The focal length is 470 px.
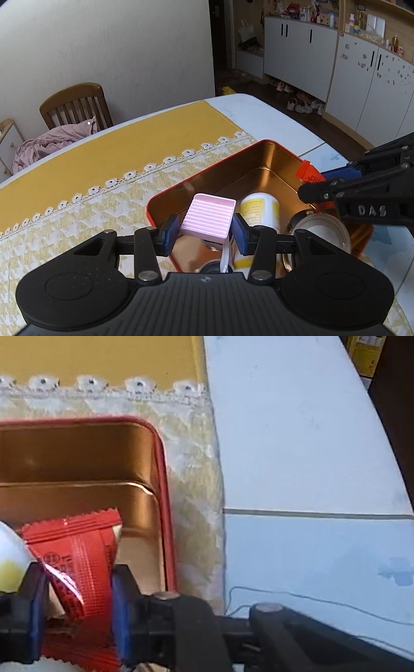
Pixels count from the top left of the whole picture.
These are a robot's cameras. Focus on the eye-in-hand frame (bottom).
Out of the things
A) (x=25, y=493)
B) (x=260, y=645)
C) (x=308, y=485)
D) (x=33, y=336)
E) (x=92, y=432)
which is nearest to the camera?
(x=260, y=645)

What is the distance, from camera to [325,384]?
36.1cm

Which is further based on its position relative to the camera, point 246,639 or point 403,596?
point 403,596

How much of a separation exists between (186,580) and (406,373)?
1676 mm

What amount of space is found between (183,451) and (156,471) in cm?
8.5

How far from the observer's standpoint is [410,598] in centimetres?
25.9

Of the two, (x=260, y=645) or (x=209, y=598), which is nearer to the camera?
(x=260, y=645)

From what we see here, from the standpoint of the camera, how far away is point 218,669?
73mm

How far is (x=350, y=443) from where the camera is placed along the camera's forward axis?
1.069 feet

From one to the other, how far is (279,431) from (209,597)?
135mm

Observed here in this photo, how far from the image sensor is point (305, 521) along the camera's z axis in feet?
0.93

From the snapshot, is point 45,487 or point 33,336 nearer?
point 45,487

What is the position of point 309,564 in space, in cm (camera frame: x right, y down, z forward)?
(6.0, 3.5, 26.4)

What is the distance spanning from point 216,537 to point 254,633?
0.17 metres

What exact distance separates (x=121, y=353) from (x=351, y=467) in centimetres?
19.4

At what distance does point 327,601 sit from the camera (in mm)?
253

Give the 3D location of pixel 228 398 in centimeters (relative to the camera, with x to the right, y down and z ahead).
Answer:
(1.8, -7.6, 33.7)

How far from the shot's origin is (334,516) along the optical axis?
0.29 metres

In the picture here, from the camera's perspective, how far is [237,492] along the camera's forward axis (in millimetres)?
289

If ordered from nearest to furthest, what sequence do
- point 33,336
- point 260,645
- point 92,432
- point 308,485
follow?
point 260,645
point 92,432
point 308,485
point 33,336

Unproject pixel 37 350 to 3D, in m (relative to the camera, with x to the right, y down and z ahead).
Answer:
(-0.133, -0.124, 0.347)

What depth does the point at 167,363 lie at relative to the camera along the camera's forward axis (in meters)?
0.35

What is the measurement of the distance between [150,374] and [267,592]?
0.18m
